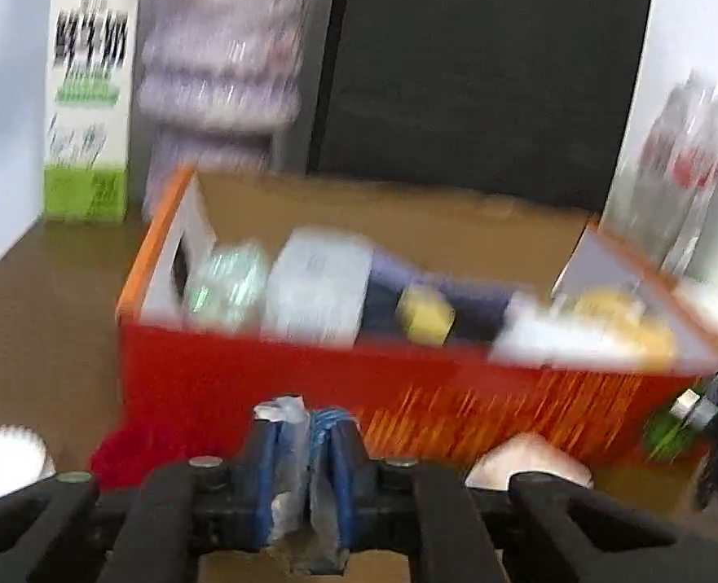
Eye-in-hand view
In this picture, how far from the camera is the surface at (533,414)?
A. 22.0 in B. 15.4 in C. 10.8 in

C. 10.8 in

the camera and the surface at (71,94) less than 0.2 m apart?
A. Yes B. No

B. No

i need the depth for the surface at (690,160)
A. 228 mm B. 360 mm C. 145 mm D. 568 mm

D. 568 mm

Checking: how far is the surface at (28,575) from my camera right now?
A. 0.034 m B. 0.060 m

B. 0.060 m

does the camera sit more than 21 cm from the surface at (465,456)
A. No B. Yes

B. Yes

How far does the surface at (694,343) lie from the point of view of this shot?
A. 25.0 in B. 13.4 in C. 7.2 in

B. 13.4 in

